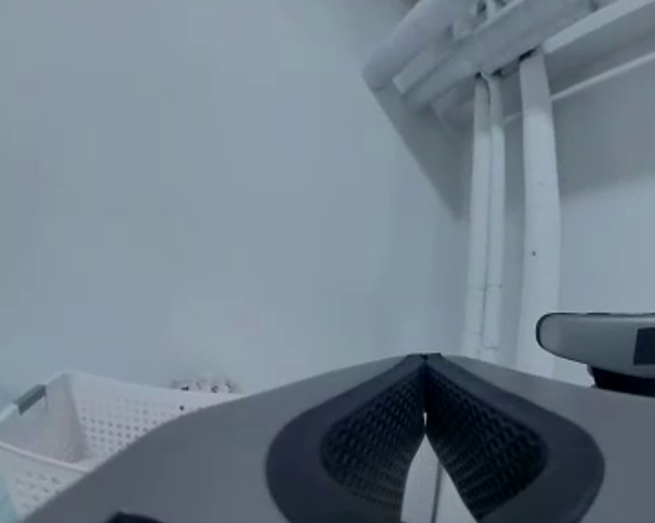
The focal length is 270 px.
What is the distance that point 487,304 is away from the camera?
637 mm

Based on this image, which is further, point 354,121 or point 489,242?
point 354,121

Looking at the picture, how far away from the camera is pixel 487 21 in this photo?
554 mm

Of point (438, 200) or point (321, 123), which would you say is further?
point (438, 200)

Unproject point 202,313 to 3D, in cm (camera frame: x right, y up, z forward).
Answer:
(-32.5, -13.6, 73.8)

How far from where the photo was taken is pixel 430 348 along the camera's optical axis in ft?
3.279

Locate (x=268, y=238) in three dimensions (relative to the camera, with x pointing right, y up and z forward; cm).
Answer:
(-16.7, 6.2, 80.5)

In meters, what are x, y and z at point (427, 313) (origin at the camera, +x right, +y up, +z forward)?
(0.365, -0.207, 0.999)

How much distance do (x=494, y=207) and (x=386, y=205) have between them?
0.393 meters

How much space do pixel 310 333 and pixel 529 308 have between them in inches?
23.70

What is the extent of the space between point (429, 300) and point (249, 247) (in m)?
0.655

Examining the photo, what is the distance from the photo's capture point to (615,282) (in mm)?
457

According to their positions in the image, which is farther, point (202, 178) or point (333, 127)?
point (333, 127)

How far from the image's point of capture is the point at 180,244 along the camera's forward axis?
0.722 meters

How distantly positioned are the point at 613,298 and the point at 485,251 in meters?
0.379

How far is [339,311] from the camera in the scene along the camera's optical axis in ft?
2.873

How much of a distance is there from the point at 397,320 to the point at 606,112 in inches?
39.00

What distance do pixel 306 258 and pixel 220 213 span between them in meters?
0.269

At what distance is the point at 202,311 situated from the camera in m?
0.738

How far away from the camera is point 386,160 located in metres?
0.955

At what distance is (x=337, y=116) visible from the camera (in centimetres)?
88.6
